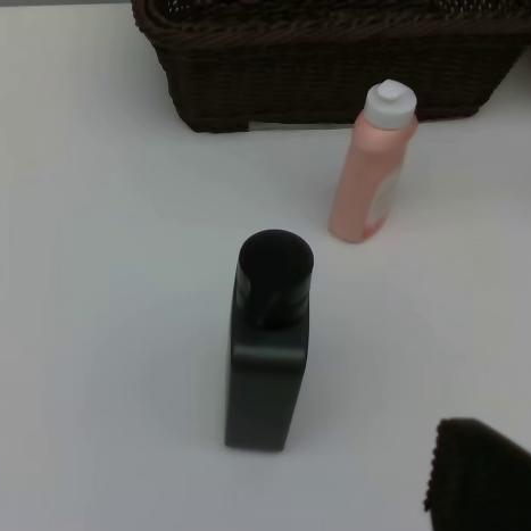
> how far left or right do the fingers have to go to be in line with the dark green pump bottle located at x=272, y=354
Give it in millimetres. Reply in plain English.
Compared with the fingertips, the dark green pump bottle located at x=272, y=354 sits off to the side by 33 millimetres to the right.
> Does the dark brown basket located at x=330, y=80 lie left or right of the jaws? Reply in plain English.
The dark brown basket located at x=330, y=80 is positioned to the gripper's right.
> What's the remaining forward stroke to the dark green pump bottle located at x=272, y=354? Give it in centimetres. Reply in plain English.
The remaining forward travel before the fingers are even with the dark green pump bottle located at x=272, y=354 is 15.4 centimetres.
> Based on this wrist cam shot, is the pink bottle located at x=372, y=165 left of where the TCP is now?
No
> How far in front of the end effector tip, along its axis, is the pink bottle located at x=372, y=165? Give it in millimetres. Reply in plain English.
The approach-axis offset between the TCP and the pink bottle located at x=372, y=165 is 294 millimetres.
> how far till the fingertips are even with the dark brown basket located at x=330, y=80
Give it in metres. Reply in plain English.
Projected onto the approach axis, the distance from the fingertips to the dark brown basket located at x=330, y=80 comes to 0.402 metres.
